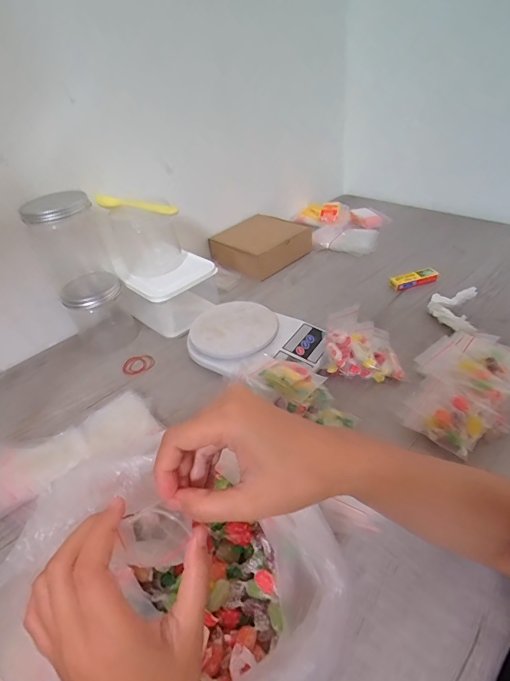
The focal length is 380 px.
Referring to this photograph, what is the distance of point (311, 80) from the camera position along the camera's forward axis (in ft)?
1.761

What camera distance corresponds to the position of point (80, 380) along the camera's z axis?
584mm

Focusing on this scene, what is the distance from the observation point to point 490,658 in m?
0.280

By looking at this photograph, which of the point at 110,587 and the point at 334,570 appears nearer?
the point at 110,587

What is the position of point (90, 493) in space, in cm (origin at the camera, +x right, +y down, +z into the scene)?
(-11.4, 10.6, 26.2)

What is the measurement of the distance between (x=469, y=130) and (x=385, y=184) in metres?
0.287

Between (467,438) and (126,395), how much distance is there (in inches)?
16.30

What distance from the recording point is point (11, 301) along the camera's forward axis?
2.001ft

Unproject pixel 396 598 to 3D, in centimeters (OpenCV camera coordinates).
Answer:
(11.7, 21.4, 31.2)

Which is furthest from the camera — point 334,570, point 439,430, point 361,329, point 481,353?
point 361,329

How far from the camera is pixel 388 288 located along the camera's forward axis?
70.1 centimetres

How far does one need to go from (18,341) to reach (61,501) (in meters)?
0.468

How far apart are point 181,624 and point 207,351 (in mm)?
373

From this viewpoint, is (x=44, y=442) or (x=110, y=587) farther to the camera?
(x=44, y=442)

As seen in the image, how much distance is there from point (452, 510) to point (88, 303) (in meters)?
0.527

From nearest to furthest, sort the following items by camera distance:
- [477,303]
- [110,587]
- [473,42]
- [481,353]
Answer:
[110,587], [473,42], [481,353], [477,303]

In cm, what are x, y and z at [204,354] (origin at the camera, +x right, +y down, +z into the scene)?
(-7.3, 2.1, 54.7)

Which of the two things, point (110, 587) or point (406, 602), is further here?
point (406, 602)

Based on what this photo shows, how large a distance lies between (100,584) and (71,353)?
509 millimetres

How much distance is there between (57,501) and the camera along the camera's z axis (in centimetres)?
25.7

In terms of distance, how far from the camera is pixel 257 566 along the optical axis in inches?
12.53

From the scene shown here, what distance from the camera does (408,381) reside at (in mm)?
490

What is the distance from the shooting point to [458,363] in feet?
1.440
